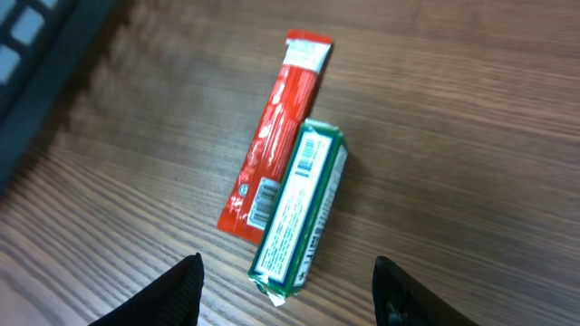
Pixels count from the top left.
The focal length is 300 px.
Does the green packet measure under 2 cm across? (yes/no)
No
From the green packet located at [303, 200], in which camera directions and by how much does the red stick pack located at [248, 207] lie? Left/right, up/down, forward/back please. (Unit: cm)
3.4 left, 0.9 down, 3.1 forward
